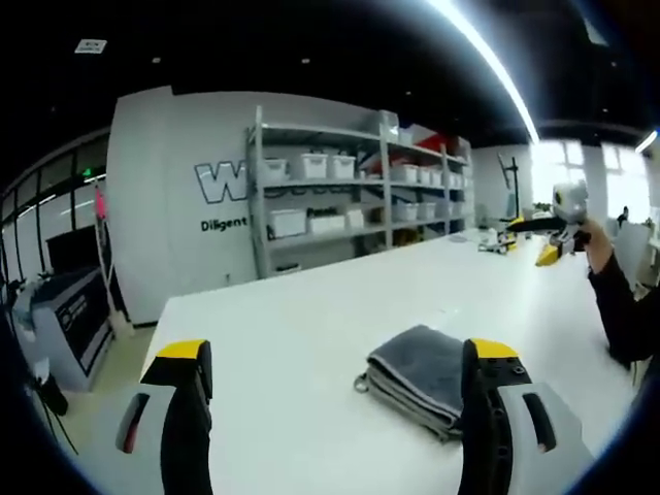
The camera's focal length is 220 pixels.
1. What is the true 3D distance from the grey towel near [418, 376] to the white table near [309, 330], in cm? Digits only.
30
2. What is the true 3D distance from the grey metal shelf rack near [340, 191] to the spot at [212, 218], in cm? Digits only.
172
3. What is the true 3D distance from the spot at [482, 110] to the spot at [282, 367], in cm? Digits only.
494
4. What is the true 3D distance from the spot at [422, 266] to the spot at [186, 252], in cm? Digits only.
229
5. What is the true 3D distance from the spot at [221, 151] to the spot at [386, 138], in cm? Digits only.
202
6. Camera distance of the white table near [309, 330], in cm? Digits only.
49
